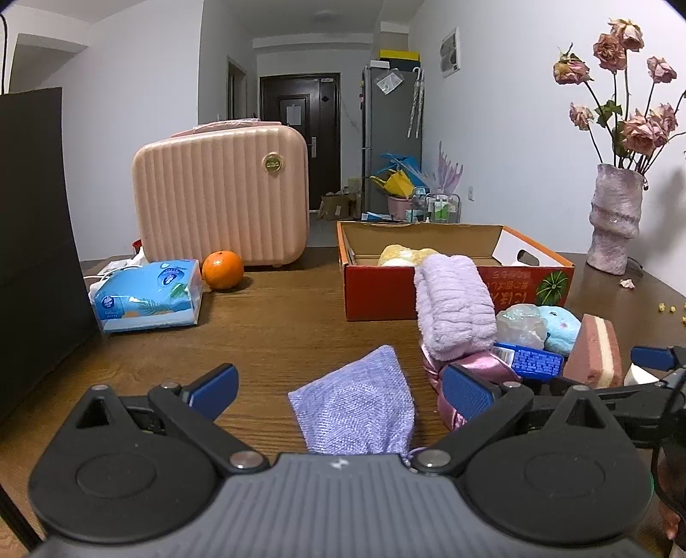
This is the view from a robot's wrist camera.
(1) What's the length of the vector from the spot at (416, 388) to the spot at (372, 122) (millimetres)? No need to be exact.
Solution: 2935 millimeters
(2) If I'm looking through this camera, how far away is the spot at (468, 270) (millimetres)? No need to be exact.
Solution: 260 millimeters
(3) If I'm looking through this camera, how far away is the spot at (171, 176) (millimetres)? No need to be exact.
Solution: 445 millimeters
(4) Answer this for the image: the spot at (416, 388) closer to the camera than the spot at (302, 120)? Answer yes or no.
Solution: yes
